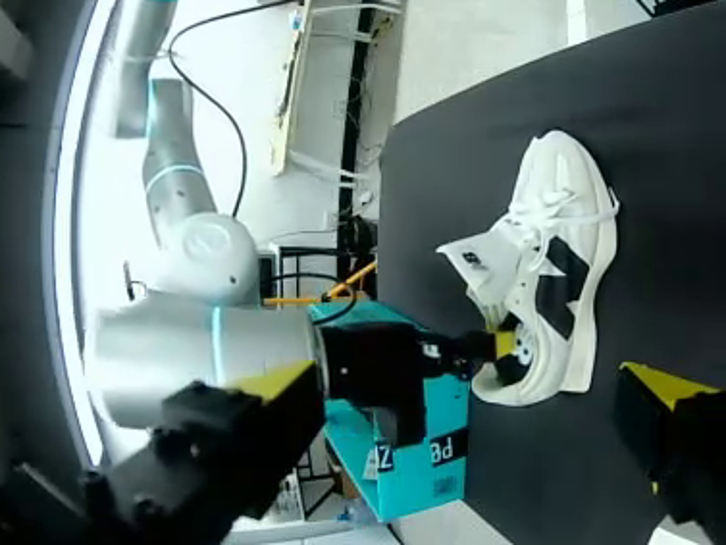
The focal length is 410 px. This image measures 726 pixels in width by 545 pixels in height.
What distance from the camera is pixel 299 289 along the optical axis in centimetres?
349.0

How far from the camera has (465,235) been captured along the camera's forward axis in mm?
600

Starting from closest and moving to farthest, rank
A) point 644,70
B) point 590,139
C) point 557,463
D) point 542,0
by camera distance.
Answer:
point 644,70 < point 590,139 < point 557,463 < point 542,0

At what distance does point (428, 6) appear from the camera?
2.260 meters

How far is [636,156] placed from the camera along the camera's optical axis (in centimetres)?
30.9

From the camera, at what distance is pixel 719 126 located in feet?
0.723

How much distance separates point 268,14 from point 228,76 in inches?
26.52

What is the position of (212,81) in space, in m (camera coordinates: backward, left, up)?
(-2.959, 1.336, 1.498)

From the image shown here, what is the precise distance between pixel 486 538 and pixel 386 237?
190.9 cm

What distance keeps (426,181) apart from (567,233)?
1.315ft

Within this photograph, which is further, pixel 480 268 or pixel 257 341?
pixel 480 268

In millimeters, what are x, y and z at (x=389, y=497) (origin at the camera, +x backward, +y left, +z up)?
(-569, -22, -354)

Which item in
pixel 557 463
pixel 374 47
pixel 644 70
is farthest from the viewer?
pixel 374 47

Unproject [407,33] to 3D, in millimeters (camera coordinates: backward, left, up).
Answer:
(-2555, -244, 1707)

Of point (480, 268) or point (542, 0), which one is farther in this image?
point (542, 0)

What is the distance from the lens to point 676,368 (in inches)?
10.82

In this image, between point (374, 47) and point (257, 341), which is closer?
point (257, 341)

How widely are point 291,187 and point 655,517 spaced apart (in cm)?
331.9

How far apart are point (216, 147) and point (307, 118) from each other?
831 mm

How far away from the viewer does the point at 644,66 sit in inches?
11.17

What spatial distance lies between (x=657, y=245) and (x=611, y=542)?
0.349 meters

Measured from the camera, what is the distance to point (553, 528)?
419 millimetres

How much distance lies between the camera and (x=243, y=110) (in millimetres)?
3084
